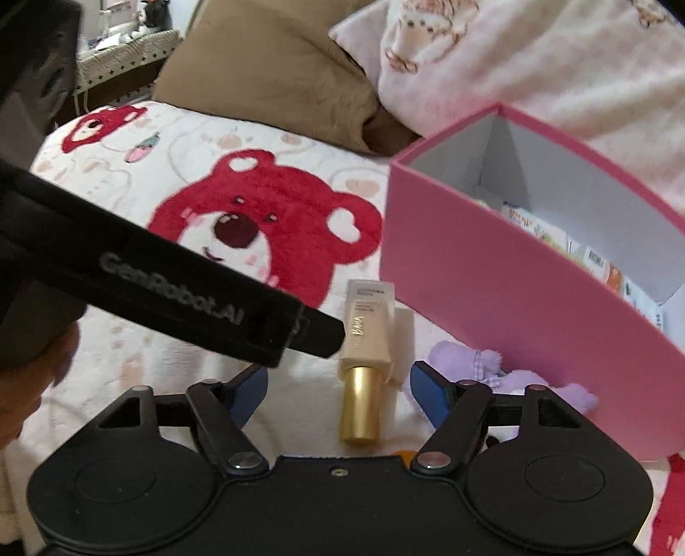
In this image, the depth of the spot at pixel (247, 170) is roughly 34.3 centimeters.
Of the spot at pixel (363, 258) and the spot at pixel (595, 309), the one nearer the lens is the spot at pixel (595, 309).
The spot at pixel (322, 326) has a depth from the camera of 13.2 centimeters.
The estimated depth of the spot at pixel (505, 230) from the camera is 13.6 centimeters.
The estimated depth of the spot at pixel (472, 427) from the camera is 6.8 centimeters.
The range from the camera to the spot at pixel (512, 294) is 15.6 centimeters.
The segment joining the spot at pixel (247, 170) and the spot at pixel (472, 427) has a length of 35.8 centimeters.
